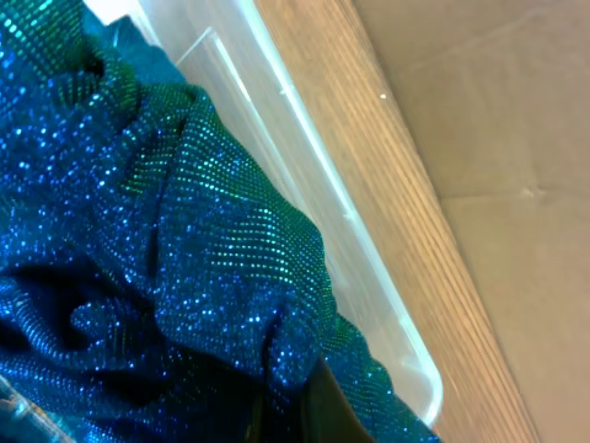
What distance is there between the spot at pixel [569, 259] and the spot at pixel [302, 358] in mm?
~389 mm
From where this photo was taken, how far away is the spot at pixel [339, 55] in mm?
~392 mm
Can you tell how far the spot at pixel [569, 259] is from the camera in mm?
~376 mm
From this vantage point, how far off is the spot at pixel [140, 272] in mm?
~104 mm
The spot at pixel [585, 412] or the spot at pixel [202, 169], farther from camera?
The spot at pixel [585, 412]
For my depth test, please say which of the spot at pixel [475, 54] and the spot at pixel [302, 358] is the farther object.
The spot at pixel [475, 54]
